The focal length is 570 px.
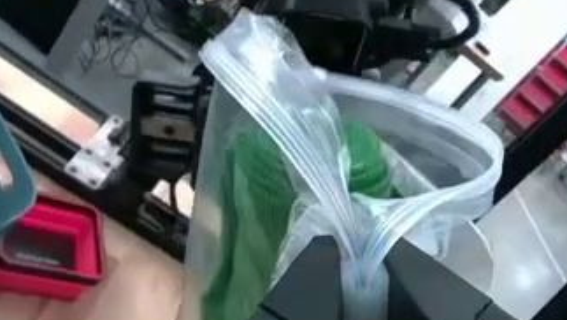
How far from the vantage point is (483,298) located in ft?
0.244

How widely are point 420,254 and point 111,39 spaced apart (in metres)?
3.152

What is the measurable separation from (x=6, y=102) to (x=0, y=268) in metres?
0.310

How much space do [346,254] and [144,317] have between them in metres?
0.651

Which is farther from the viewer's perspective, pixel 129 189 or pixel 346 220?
pixel 129 189

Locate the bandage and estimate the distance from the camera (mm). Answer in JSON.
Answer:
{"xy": [255, 220], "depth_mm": 136}

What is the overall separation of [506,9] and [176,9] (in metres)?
2.832

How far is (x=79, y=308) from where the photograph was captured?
64.9 cm

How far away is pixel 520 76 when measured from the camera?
4779mm

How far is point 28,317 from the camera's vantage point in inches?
23.67

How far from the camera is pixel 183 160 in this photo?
0.348m

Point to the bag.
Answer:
(348,157)

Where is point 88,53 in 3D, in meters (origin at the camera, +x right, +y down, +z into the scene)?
(-0.945, -0.517, 2.813)

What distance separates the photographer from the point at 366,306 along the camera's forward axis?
0.093 metres

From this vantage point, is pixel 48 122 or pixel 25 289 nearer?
pixel 25 289

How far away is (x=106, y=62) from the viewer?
295.4cm

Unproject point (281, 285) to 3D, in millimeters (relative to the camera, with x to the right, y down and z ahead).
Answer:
(0, 18, 80)

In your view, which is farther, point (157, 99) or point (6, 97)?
point (6, 97)

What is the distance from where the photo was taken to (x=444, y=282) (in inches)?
3.15
